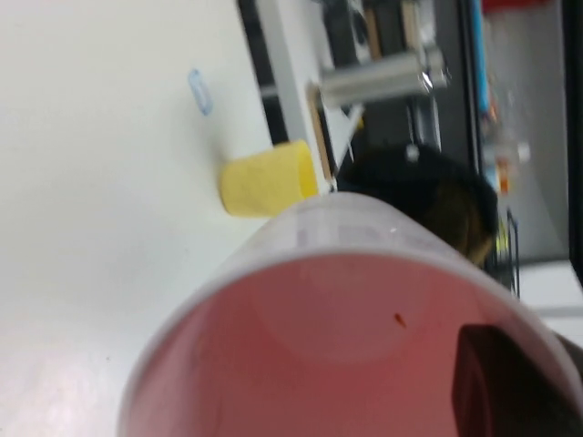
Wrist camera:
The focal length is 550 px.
(1) How far does the surface at (475, 389) lie from the point of view of this shot?
Solution: Estimated at 0.101 metres.
(2) The surface at (459, 380) further away than the surface at (270, 31)? True or false?
Solution: false
(3) Let me check the distance from the surface at (280, 27) to the surface at (270, 31).
Solution: ~0.018 metres
(4) Check whether the distance from the camera to the surface at (339, 46) is below 2 metres. True or false?
Solution: true
(5) how far away is the surface at (280, 27) from the camera in this shot
Solution: 0.847 metres or so.
(6) Could you work out the distance between the surface at (339, 46) and the surface at (507, 163)?
Solution: The distance is about 1.581 metres.
(7) Between the surface at (507, 163) and the surface at (332, 92), which is further from where the shot was taken?
Solution: My answer is the surface at (507, 163).
